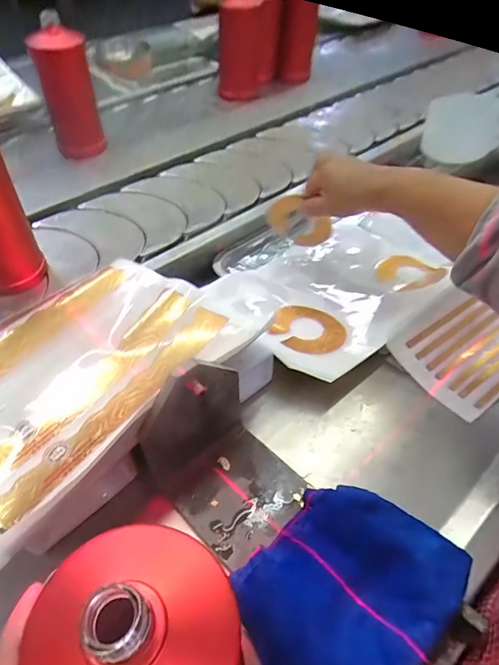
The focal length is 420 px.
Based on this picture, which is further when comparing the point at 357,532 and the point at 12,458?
the point at 12,458

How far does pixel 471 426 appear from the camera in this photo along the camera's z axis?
0.43m

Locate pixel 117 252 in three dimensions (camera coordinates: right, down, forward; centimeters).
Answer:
(-18.5, -11.1, 59.1)

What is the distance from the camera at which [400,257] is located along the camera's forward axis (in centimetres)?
61.3

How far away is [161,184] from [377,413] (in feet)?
1.71

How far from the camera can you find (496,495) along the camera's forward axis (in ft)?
1.22

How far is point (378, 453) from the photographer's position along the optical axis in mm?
400

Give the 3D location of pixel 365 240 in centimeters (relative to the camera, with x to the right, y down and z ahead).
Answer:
(17.7, -13.8, 67.1)

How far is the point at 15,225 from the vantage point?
0.49 meters

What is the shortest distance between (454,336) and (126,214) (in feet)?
1.58

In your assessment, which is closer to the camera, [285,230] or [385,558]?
[385,558]

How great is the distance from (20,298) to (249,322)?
29.8cm

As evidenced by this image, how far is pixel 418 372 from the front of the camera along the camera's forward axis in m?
0.47

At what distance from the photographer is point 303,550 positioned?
1.003 feet

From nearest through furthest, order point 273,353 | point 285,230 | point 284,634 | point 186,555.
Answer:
point 186,555 < point 284,634 < point 273,353 < point 285,230

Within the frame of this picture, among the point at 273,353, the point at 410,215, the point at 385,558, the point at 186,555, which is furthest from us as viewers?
the point at 410,215

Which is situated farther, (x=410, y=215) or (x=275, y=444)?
(x=410, y=215)

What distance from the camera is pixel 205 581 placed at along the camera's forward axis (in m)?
0.18

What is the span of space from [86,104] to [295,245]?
433mm

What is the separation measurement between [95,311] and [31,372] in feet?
0.31

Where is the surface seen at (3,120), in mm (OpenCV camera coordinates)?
(-483, -413, 842)

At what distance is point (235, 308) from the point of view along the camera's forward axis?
0.49 meters

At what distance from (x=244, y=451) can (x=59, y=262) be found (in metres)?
0.37
